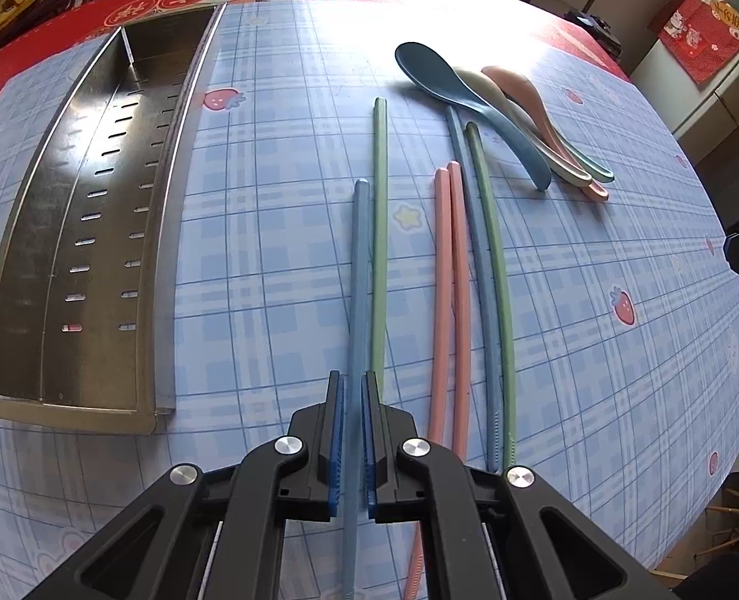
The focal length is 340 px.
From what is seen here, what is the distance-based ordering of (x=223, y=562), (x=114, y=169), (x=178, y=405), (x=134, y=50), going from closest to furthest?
1. (x=223, y=562)
2. (x=178, y=405)
3. (x=114, y=169)
4. (x=134, y=50)

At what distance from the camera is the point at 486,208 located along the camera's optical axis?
180 millimetres

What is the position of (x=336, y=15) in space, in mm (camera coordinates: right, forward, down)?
(-27, 241, -273)

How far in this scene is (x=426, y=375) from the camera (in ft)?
0.483

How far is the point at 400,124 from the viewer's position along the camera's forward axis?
196mm

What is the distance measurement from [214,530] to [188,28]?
305mm

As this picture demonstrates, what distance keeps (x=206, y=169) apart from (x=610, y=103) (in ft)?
1.549

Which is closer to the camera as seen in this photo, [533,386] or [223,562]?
[223,562]

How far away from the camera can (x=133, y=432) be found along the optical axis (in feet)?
0.266

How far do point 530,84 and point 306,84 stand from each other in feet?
0.580

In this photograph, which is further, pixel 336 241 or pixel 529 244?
pixel 529 244

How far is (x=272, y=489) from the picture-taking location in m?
0.063

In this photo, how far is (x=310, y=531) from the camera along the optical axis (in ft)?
0.379

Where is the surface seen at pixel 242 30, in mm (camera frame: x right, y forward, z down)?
(-107, 211, -236)

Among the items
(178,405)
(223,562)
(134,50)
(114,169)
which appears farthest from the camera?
(134,50)

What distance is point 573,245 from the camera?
0.193 meters

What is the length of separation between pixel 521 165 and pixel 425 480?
213 millimetres

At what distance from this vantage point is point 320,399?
135mm

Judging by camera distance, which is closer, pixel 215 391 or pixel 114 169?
pixel 215 391

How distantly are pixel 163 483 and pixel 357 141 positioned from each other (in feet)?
0.618

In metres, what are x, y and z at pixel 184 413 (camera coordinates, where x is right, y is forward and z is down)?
(-0.076, 0.121, 0.048)

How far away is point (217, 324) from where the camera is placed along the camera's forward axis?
0.445 ft

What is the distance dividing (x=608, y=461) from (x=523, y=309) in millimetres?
113
